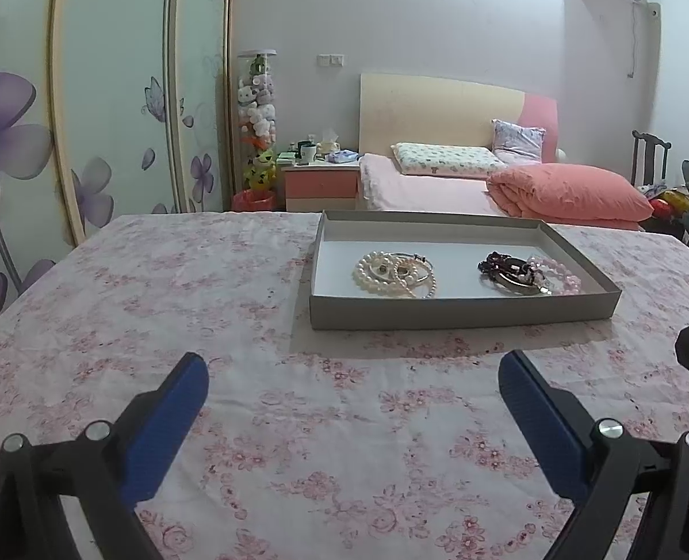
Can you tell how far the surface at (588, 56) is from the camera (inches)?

73.8 inches.

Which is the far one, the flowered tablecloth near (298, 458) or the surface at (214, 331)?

The surface at (214, 331).

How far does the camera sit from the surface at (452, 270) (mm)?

399 millimetres.

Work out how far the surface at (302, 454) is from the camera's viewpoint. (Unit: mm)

199 millimetres.

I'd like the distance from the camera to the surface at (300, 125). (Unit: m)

2.203 metres.

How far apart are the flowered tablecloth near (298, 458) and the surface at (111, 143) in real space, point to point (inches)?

48.0 inches.

